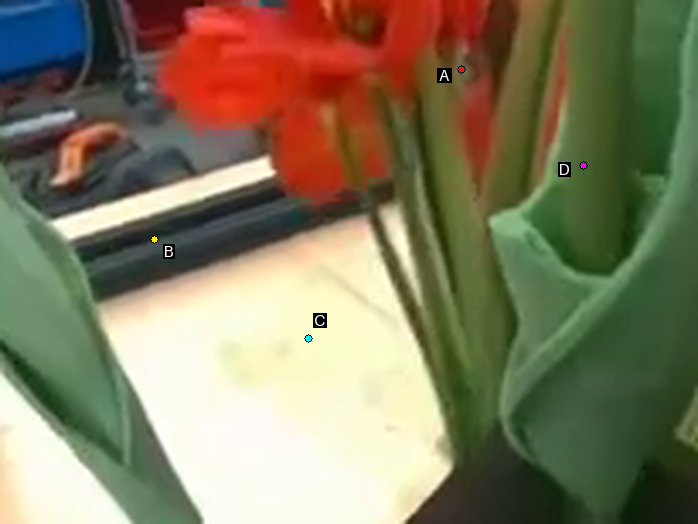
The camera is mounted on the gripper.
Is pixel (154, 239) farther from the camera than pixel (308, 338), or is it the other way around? pixel (154, 239)
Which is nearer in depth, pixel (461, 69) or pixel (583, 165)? pixel (583, 165)
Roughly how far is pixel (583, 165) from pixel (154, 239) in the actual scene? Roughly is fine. 692 mm
